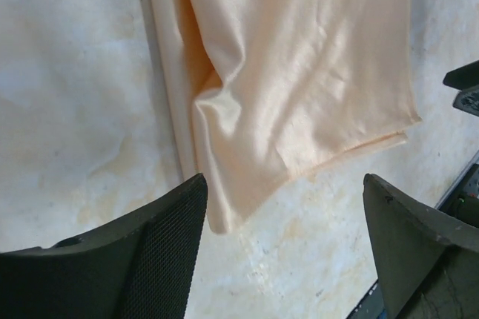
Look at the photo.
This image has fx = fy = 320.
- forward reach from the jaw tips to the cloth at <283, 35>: 11.5 cm
